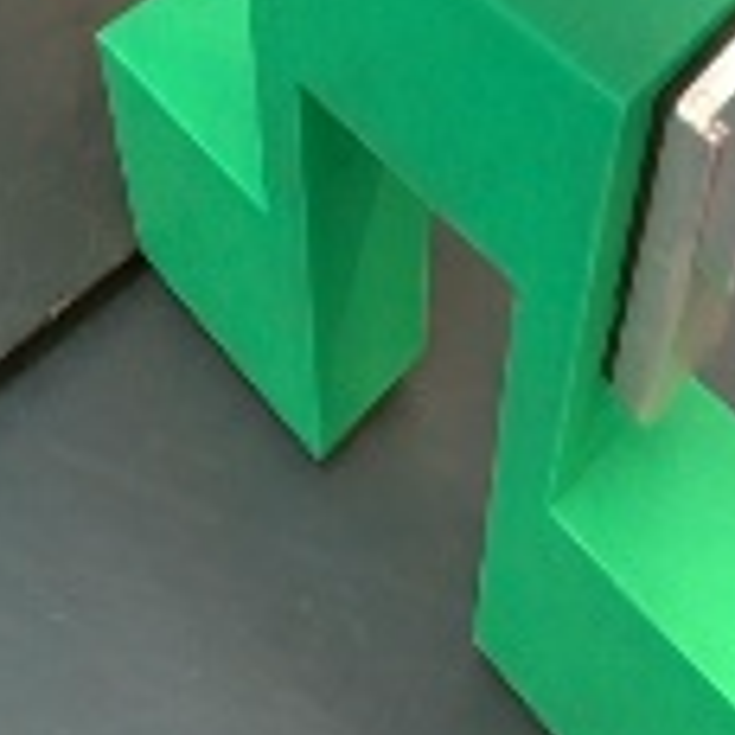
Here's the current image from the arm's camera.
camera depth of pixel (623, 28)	0.115 m.
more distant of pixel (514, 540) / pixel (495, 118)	Pixel (514, 540).
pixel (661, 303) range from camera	0.126 m.
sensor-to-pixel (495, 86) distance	0.123 m.
